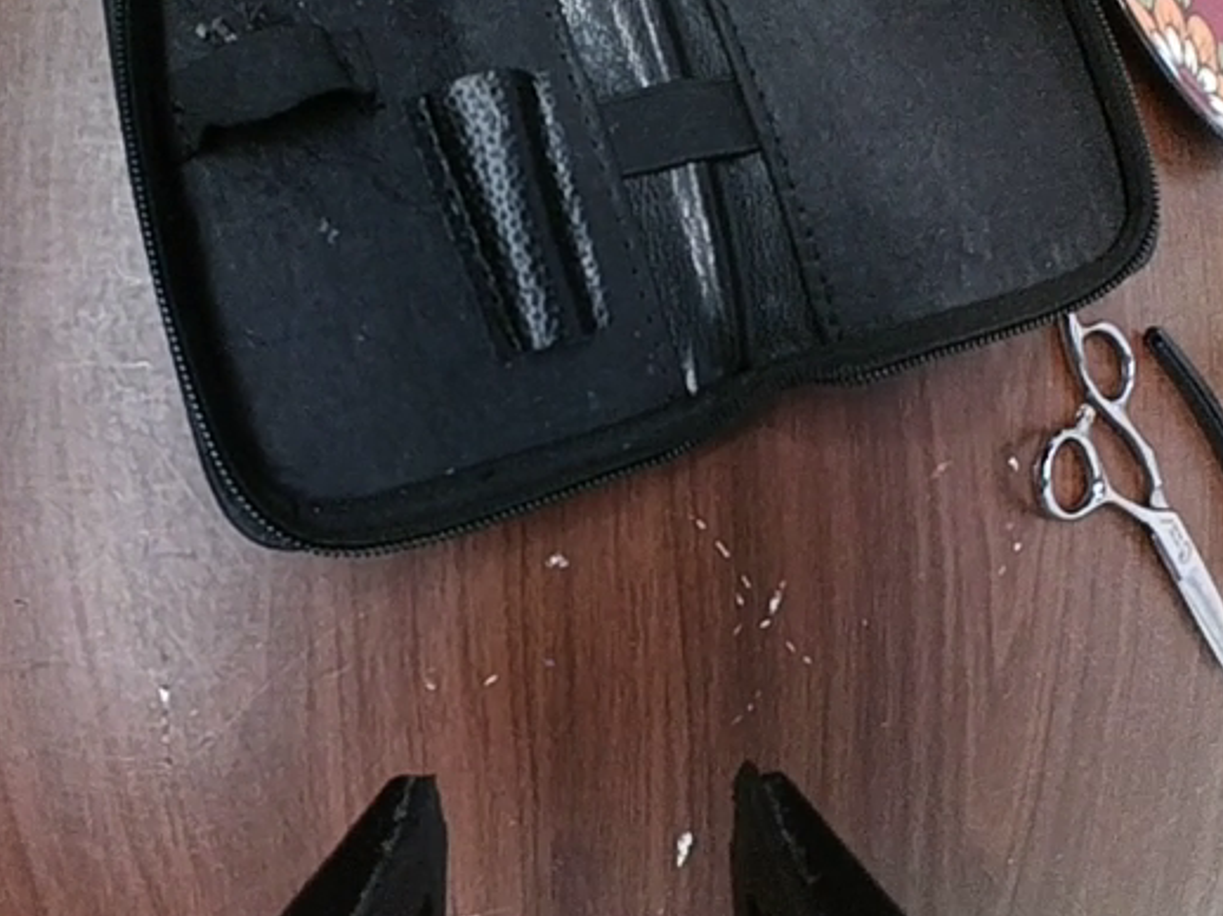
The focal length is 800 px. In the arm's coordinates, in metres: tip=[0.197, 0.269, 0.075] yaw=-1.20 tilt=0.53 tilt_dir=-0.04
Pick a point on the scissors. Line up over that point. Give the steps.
Scissors: at (1174, 544)
Where the gripper would land: (515, 677)
Offset right in the image ~ 0.196 m
Offset up in the image ~ 0.010 m
Image right, in the arm's axes = (cos(yaw), sin(yaw)) = (cos(-1.20), sin(-1.20)) = (0.362, -0.932)
Image up, in the arm's axes = (-sin(yaw), cos(yaw)) = (0.932, 0.362)
Move = offset right * image right + offset up * image up = 0.196 * (0.362, -0.932) + 0.010 * (0.932, 0.362) = (0.080, -0.179) m
Goal = tip + move = (0.197, 0.269) + (0.080, -0.179) = (0.277, 0.090) m
Distance to move = sqrt(0.080**2 + (-0.179)**2) = 0.196 m
Lined up to begin with (within 0.02 m)? 0.196 >= 0.02, so no
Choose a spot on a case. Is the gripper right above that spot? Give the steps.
Case: at (551, 142)
Where the gripper would land: (515, 677)
Offset right in the image ~ 0.007 m
Offset up in the image ~ 0.107 m
Image right, in the arm's axes = (cos(yaw), sin(yaw)) = (cos(-1.20), sin(-1.20)) = (0.362, -0.932)
Image up, in the arm's axes = (-sin(yaw), cos(yaw)) = (0.932, 0.362)
Move = offset right * image right + offset up * image up = 0.007 * (0.362, -0.932) + 0.107 * (0.932, 0.362) = (0.102, 0.032) m
Goal = tip + move = (0.197, 0.269) + (0.102, 0.032) = (0.299, 0.301) m
Distance to move = sqrt(0.102**2 + 0.032**2) = 0.107 m
Lined up (within 0.02 m)? 0.107 >= 0.02, so no
